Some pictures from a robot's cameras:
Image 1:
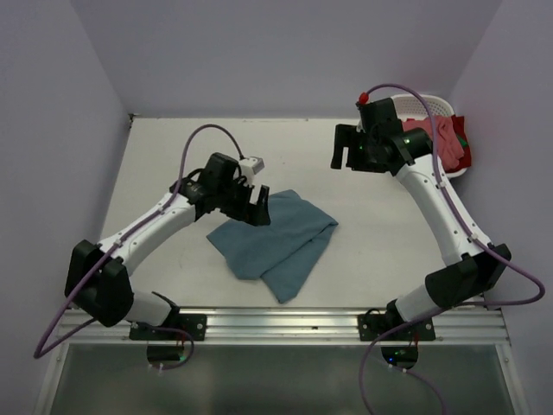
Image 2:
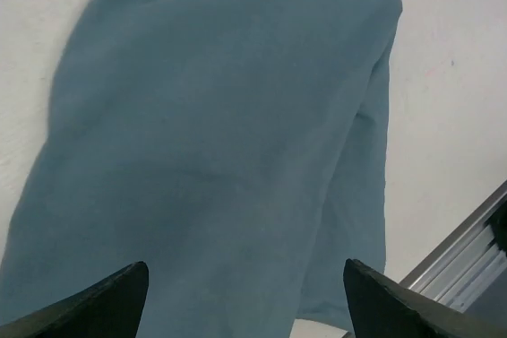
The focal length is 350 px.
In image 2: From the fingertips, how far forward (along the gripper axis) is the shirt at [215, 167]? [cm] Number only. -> 12.4
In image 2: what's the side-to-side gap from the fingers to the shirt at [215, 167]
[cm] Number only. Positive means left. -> +3.0
